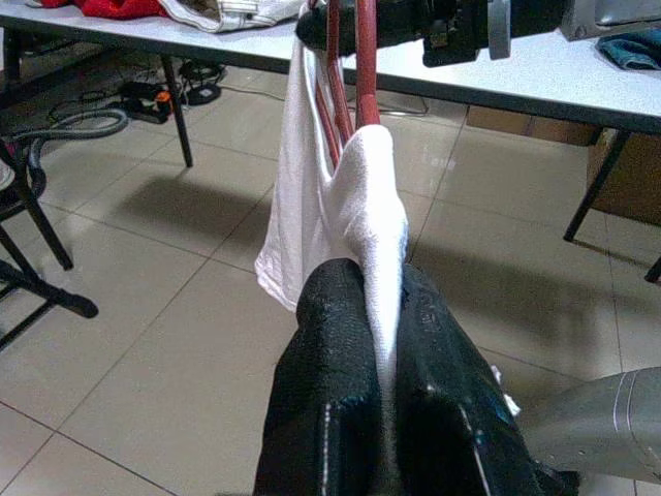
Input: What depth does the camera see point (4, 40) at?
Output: It's roughly 85.5 cm from the lens.
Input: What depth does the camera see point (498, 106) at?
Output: It's roughly 44.1 cm from the lens.
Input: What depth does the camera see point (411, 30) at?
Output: It's roughly 21.9 cm from the lens.
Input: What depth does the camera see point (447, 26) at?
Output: It's roughly 21.1 cm from the lens.
